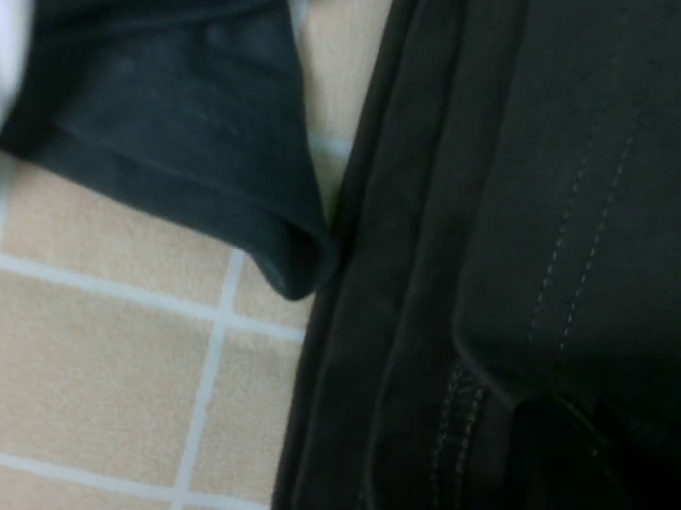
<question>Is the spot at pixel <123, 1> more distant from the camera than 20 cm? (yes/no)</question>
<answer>No</answer>
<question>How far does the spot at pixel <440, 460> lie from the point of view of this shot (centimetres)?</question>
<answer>15.1 cm</answer>
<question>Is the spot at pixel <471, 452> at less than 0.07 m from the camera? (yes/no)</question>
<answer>No</answer>
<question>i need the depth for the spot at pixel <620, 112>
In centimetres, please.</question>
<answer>14.8 cm</answer>
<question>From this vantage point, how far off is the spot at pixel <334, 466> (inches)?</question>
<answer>3.8 in</answer>
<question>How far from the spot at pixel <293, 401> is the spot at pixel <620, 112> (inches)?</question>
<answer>3.3 in</answer>
